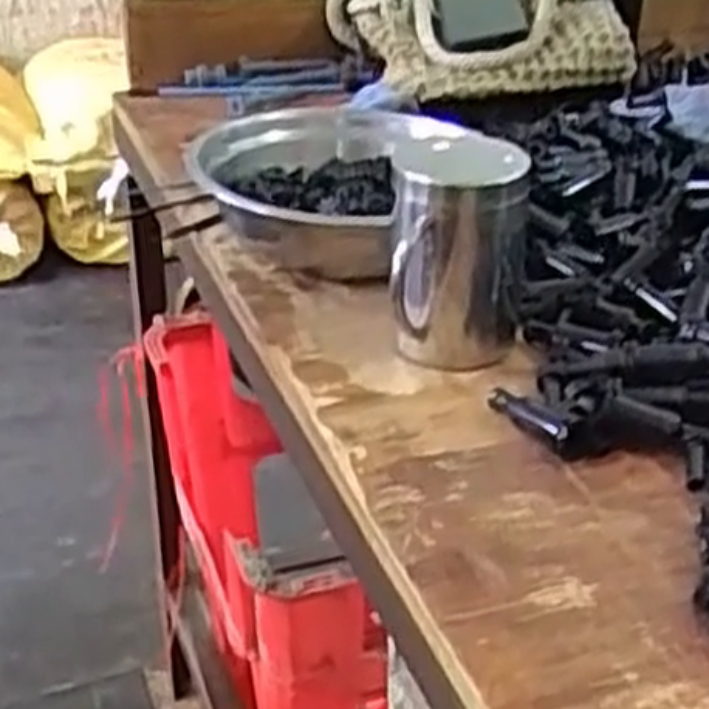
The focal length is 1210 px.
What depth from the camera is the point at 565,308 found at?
2.489 ft

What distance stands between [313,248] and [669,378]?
10.31 inches

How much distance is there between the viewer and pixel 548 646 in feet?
1.68

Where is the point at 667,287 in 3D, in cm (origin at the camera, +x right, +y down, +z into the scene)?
(19.6, -4.2, 75.4)

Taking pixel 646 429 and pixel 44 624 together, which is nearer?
pixel 646 429

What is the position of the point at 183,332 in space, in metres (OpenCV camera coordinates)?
(-0.163, -0.021, 1.168)

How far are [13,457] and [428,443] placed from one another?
147.6 cm

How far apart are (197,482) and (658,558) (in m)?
0.76

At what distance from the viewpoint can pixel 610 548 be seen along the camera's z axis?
57.0 centimetres

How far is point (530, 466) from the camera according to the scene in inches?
24.78

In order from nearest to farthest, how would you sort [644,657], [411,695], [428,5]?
[644,657]
[411,695]
[428,5]

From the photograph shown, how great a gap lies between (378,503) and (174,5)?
2.324 ft

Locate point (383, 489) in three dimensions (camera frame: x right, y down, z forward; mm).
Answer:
(14, 68, 607)

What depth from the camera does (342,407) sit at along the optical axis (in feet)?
2.23

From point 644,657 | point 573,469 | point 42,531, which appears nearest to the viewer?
point 644,657

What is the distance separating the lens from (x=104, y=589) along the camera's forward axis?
160.2 cm

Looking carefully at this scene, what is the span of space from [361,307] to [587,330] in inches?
5.91

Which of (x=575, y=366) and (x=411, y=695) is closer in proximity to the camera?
(x=575, y=366)

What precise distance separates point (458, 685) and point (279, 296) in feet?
1.16

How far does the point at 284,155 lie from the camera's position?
0.92 meters

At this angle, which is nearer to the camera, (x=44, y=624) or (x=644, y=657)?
(x=644, y=657)

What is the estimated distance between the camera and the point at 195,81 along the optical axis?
1145 mm

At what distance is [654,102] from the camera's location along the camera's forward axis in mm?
1020
